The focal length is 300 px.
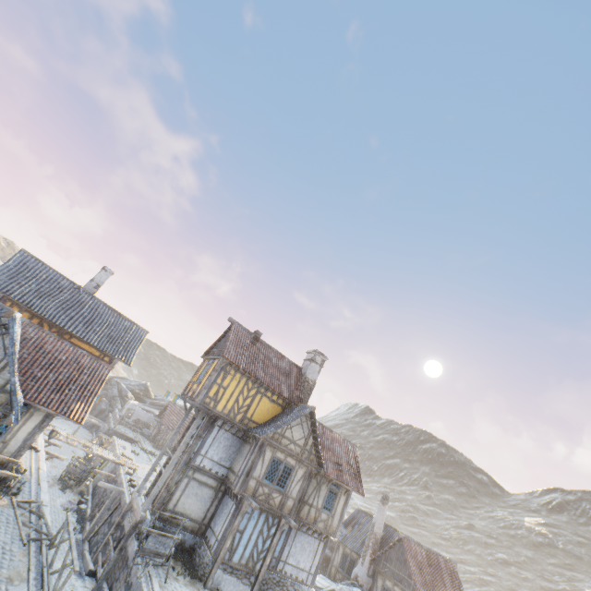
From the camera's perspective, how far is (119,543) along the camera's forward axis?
16422 mm

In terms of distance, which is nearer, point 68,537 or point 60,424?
point 68,537

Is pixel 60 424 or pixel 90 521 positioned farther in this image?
pixel 60 424

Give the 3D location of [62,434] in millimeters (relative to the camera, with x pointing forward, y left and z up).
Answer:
(24109, 19024, -11339)

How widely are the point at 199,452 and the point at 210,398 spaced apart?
321cm

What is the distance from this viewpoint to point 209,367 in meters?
19.7

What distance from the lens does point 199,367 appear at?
2127 cm

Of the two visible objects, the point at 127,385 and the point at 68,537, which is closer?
the point at 68,537

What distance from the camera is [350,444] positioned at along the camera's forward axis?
23.9 m

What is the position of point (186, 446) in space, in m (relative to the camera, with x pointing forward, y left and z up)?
(19.12, 7.02, -9.77)

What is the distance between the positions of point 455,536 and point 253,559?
76.2 m

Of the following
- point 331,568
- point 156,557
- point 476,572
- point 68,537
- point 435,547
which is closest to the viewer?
point 68,537

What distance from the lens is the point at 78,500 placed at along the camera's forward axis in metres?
24.0

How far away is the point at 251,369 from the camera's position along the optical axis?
19641mm

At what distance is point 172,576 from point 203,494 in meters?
3.90

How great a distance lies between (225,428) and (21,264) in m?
17.4

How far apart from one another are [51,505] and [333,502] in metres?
20.2

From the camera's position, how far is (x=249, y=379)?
19438 millimetres

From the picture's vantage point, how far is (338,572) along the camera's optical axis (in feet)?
86.2

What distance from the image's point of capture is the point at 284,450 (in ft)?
59.2

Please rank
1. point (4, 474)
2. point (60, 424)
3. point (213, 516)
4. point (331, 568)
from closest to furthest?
point (4, 474), point (213, 516), point (331, 568), point (60, 424)

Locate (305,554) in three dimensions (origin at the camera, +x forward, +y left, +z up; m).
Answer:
(18.94, -0.62, -16.60)

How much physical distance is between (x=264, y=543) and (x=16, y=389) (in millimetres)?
14623
